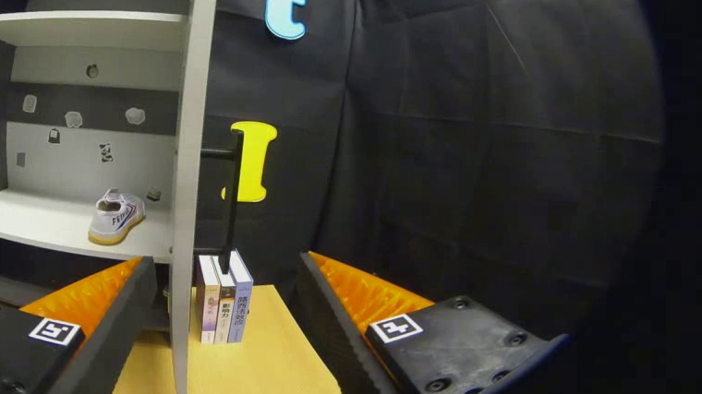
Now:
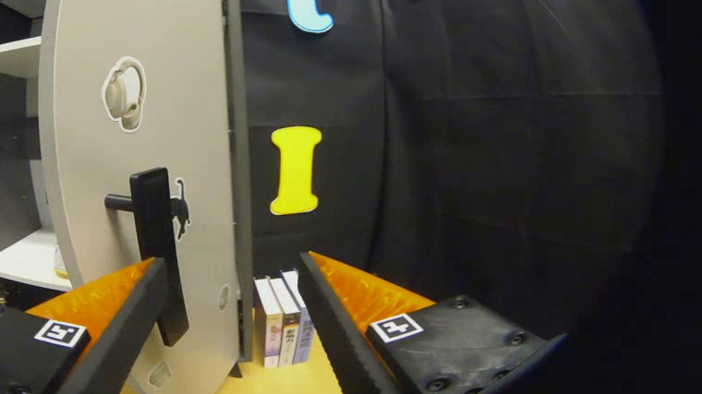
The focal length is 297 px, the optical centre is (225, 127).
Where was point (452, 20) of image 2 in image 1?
[416, 43]
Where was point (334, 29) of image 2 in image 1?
[305, 37]
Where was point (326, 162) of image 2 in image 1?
[278, 158]
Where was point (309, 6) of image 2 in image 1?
[285, 14]
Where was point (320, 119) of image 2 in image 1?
[278, 118]
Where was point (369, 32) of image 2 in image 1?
[337, 45]
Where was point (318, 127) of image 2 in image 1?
[274, 125]
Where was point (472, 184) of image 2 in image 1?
[411, 193]
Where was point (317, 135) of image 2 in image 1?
[273, 132]
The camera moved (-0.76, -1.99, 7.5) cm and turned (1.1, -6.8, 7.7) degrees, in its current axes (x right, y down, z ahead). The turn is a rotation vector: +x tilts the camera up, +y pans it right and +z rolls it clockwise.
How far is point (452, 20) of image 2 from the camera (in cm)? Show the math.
Same point in image 1: (416, 43)
Lens distortion: too large to triangulate
Estimated depth ≈ 62.3 cm
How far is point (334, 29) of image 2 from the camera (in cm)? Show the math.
Same point in image 1: (305, 37)
Lens distortion: too large to triangulate
Estimated depth ≈ 92.4 cm
